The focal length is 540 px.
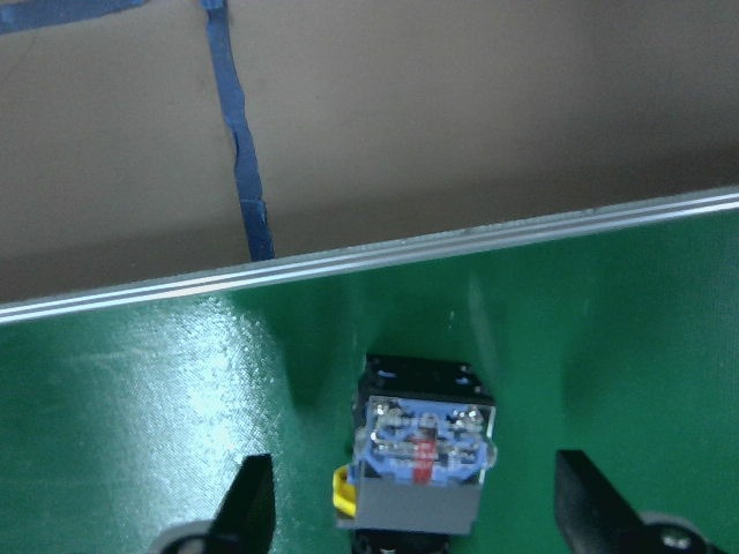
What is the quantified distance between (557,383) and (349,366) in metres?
0.065

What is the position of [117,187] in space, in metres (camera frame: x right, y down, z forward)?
(-0.103, -0.036, 0.217)

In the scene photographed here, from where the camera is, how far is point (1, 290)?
0.226 m

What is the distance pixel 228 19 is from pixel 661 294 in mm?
181

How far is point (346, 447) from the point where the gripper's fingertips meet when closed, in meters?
0.022

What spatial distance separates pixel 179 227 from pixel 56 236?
0.168ft

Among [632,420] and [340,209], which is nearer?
[632,420]

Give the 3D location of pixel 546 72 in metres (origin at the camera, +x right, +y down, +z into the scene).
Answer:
(0.069, -0.080, 0.210)

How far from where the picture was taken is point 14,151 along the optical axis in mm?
214

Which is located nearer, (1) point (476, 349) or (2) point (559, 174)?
(1) point (476, 349)

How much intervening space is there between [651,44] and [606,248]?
0.106 meters

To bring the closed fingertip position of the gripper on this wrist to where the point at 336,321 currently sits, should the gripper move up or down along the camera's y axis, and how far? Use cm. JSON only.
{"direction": "up", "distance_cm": 4.4}

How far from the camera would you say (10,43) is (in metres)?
0.204

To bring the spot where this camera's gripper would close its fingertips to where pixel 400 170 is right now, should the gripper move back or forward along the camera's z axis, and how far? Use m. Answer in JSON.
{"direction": "forward", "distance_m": 0.058}

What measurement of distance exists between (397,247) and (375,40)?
0.309ft

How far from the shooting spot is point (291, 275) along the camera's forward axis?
0.515 ft

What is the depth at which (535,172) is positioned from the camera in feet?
0.719

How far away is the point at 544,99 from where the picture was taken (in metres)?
0.213

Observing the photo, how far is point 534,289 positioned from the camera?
0.159 m

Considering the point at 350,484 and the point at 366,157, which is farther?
the point at 366,157

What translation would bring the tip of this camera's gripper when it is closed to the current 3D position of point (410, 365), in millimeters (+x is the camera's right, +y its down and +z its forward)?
(0, -31, 0)

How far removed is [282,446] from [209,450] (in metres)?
0.023

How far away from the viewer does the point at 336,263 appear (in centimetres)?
15.9

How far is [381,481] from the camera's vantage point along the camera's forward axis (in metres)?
0.155

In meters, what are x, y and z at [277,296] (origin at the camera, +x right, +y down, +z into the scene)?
(-0.028, 0.006, 0.158)
